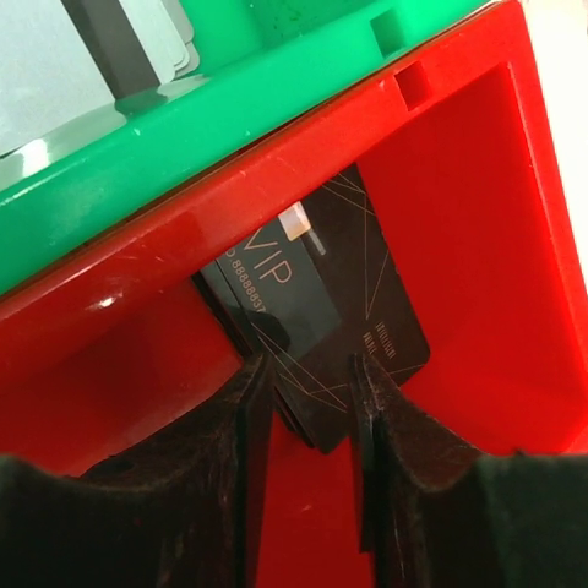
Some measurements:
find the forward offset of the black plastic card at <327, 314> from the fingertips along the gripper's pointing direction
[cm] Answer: ~2.4 cm
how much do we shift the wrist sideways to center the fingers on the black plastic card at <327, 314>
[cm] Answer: 0.4 cm to the right
